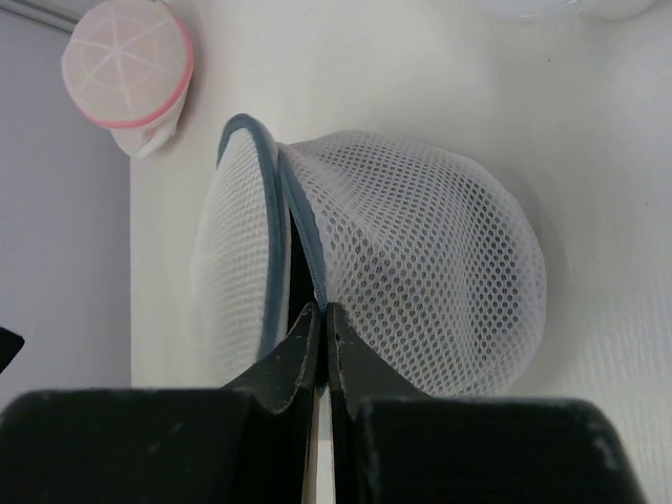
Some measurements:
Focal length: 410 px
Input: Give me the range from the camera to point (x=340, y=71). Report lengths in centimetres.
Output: 33.7
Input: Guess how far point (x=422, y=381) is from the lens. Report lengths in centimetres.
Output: 16.9
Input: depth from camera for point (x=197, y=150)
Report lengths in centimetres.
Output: 50.6
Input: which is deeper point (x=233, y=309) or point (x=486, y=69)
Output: point (x=486, y=69)
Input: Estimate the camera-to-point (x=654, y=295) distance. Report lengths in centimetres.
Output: 18.9
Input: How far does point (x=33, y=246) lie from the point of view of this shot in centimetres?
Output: 63.4
